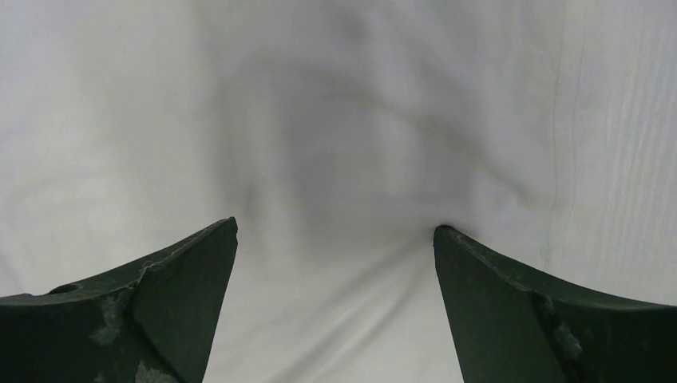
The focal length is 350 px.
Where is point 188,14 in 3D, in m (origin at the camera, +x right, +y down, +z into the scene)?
(-0.058, -0.068, 0.131)

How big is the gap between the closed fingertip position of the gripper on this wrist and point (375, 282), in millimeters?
38

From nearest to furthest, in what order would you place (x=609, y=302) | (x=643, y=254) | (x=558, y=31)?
(x=609, y=302) < (x=558, y=31) < (x=643, y=254)

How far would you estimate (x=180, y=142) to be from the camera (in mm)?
152

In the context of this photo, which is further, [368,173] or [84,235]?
[84,235]

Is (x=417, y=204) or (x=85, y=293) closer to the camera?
(x=85, y=293)

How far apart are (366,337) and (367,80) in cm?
13.0

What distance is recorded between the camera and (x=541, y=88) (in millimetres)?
125

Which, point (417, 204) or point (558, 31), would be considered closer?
point (558, 31)

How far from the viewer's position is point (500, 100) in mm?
129

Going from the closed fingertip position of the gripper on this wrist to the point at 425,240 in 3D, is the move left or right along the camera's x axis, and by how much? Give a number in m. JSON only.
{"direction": "right", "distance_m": 0.041}

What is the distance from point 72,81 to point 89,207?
0.061 m

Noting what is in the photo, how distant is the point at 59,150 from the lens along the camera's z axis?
16.1 centimetres

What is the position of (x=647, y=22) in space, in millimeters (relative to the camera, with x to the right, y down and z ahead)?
(102, -57, 114)

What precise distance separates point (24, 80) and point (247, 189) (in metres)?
0.108

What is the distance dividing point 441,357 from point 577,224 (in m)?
0.094

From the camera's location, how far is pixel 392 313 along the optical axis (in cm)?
17.3

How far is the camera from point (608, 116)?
126 mm

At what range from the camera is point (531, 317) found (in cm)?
7.5

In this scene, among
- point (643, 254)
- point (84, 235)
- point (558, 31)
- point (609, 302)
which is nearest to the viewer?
point (609, 302)

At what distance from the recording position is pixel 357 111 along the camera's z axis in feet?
0.450

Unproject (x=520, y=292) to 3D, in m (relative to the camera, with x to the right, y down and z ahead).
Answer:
(0.041, 0.023, 0.079)

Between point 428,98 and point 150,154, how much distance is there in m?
0.124

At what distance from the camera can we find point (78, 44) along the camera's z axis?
14.1cm

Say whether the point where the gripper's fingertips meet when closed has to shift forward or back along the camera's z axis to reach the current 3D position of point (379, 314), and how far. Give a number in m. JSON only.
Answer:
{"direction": "forward", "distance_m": 0.025}

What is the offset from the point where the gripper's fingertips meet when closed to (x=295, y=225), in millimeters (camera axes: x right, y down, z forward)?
(-18, -2, 11)

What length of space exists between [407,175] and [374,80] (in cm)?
4.1
